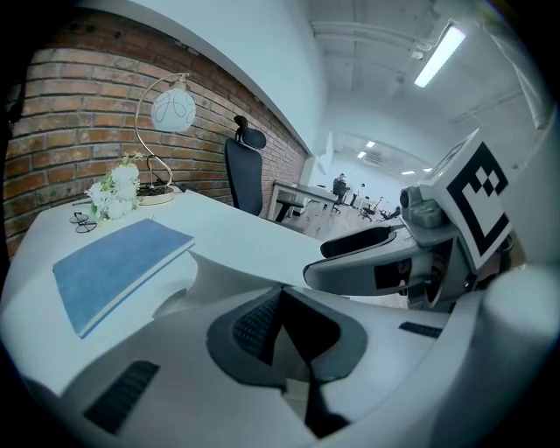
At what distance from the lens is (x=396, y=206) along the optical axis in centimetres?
407.7

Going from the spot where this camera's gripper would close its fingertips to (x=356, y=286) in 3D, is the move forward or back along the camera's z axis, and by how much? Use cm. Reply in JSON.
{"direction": "back", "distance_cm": 2.6}

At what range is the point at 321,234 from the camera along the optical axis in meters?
2.444

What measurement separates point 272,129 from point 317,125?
4.869ft

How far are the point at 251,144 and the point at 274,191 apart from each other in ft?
3.010

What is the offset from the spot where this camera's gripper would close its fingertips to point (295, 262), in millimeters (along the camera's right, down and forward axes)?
(20, 17, 130)

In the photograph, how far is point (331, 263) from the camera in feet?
0.325

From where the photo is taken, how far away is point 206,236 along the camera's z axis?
0.791 feet

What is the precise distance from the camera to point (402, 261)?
65 millimetres

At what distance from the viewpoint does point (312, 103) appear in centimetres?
149.0

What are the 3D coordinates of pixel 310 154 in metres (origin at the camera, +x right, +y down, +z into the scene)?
(0.610, -1.441, 2.497)

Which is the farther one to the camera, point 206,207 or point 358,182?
point 358,182

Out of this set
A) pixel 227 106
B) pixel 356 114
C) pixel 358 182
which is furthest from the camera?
pixel 358 182

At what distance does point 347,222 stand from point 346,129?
248.5 centimetres

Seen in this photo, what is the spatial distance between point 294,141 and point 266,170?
0.827 metres

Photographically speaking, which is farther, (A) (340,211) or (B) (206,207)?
(A) (340,211)

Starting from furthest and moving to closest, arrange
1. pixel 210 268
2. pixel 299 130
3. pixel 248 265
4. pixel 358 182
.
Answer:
pixel 358 182 > pixel 299 130 > pixel 248 265 > pixel 210 268

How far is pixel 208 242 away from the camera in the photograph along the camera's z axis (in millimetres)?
226

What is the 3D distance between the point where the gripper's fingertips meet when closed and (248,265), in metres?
0.110

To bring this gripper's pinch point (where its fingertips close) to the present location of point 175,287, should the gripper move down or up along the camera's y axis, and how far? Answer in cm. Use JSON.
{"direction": "down", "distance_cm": 2.3}

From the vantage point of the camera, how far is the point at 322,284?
3.93 inches

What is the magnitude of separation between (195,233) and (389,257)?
0.972 ft

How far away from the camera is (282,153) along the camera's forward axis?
5.148ft

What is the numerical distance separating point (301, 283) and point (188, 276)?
0.161 m

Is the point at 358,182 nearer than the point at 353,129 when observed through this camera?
No

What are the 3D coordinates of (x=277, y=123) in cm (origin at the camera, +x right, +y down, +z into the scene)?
(-2.8, -106.6, 120.1)

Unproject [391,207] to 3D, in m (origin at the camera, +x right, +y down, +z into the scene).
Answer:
(4.227, -0.636, 4.157)
